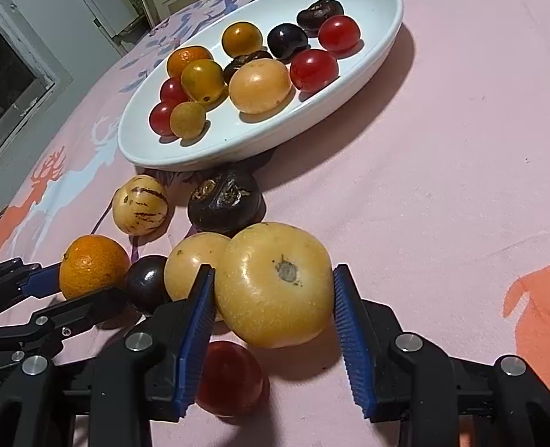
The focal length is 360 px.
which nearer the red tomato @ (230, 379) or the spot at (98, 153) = The red tomato @ (230, 379)
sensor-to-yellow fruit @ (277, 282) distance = 0.107 metres
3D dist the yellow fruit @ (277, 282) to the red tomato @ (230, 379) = 0.045 metres
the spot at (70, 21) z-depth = 1.194 metres
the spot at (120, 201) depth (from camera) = 0.219 metres
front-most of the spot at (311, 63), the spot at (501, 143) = The spot at (501, 143)
